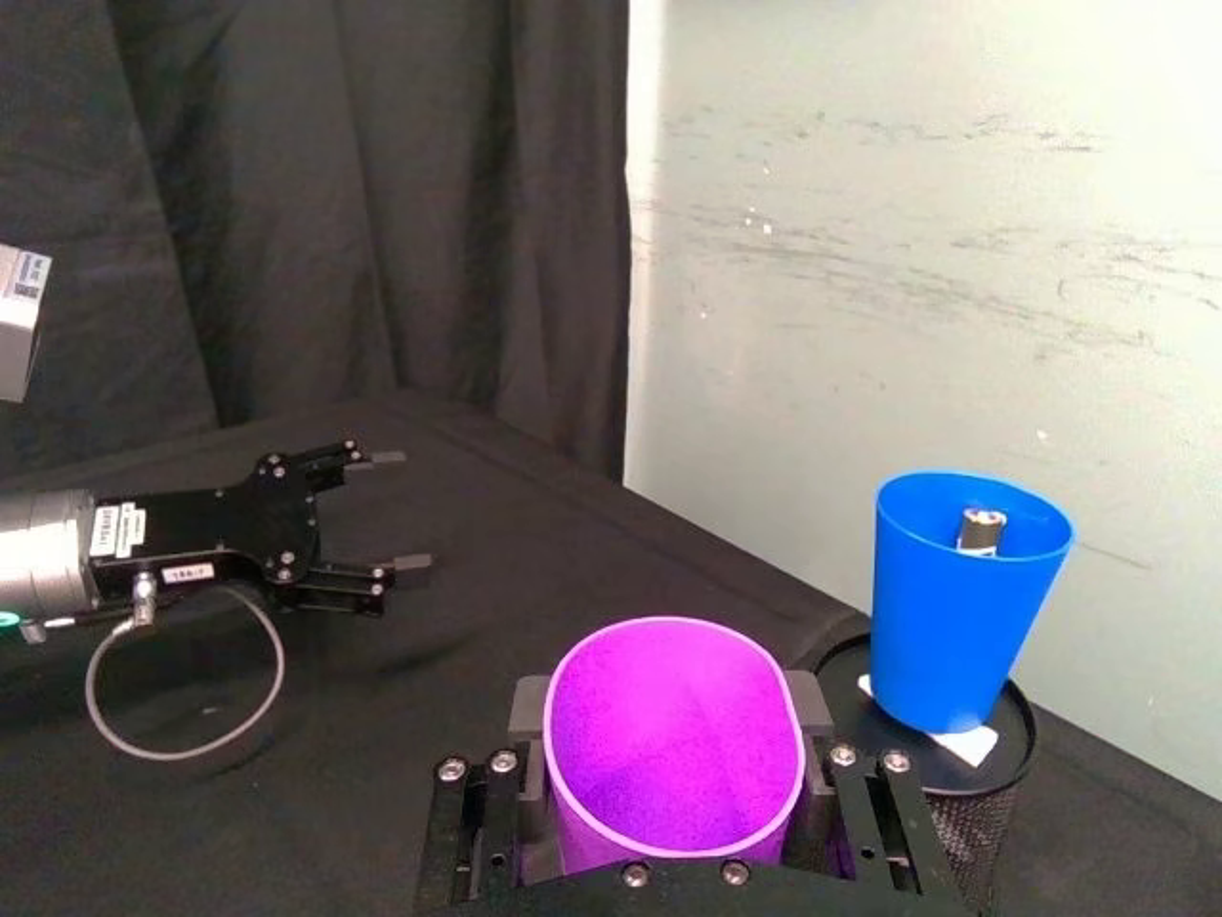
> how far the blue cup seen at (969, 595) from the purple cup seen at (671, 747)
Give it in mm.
125 millimetres
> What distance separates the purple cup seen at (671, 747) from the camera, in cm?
16.8 centimetres
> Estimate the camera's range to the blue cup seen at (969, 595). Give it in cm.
23.8 centimetres
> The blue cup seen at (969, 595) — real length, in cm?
9.3 centimetres
